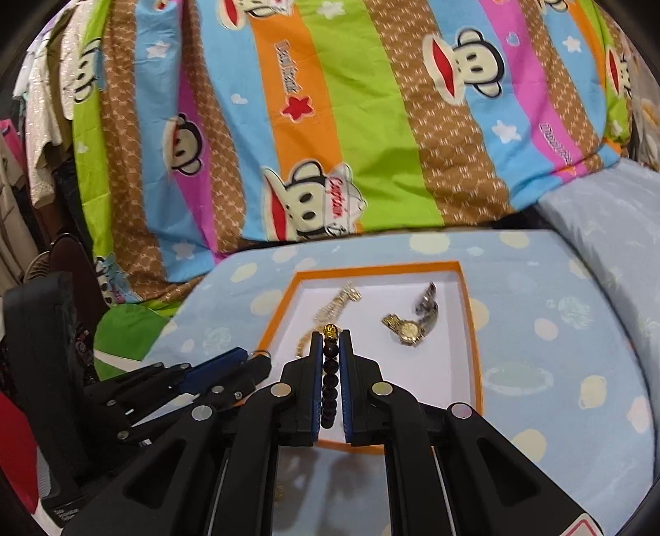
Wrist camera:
> From the camera, how far is the spot at pixel (389,181), in millimeters? Digits only.
462
> From the camera, how far is the spot at pixel (178,109), in millimeters? Digits only.
453
> From the camera, how far is the spot at pixel (484,320), in millimeters? Digits only.
230
> From the camera, how far is the spot at pixel (434,306), in millimeters? Digits only.
255
> From the camera, how far is the spot at pixel (501,462), in millimeters? Digits only.
42
> From the camera, how far is the spot at pixel (517,105), in millimeters? Digits only.
346
> Distance of the spot at pixel (529,166) from the lens, in millimeters? Digits only.
336
